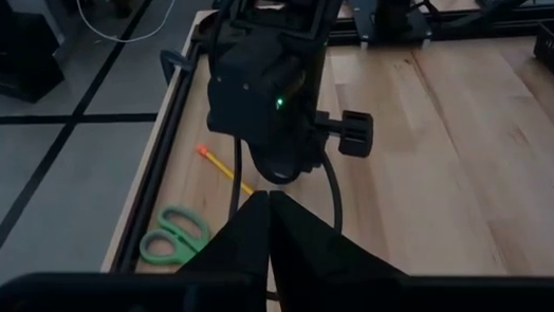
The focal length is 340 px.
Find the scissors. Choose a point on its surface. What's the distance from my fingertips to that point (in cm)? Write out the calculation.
Where the fingertips would meet: at (275, 210), depth: about 11.0 cm
Scissors: at (188, 245), depth: about 38.4 cm
Ahead = object depth - fingertip depth = 38.4 - 11.0 = 27.4 cm
Right of the fingertips: about -7.1 cm
Down from the fingertips: about 8.8 cm
Distance = sqrt(ahead^2 + right^2 + down^2) = sqrt(27.4^2 + (-7.1)^2 + 8.8^2) = 29.6 cm
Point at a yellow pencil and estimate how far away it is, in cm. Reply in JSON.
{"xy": [202, 148], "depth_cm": 48.8}
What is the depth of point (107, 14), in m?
2.894
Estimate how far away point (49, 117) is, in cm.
198.8
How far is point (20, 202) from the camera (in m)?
1.568
